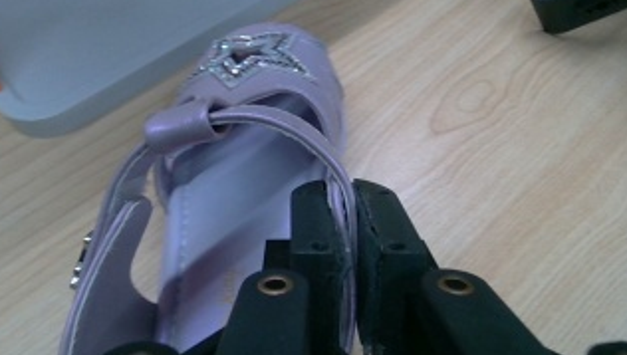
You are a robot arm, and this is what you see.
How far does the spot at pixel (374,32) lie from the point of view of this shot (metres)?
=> 0.229 m
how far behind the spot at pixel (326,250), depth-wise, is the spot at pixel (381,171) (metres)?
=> 0.107 m
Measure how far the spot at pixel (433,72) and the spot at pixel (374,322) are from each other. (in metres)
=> 0.164 m
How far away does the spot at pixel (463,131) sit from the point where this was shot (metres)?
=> 0.196 m
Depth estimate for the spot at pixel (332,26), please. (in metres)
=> 0.230 m
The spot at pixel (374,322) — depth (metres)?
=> 0.079 m
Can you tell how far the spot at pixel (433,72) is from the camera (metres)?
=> 0.216 m
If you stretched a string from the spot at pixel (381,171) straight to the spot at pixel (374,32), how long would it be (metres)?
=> 0.086 m
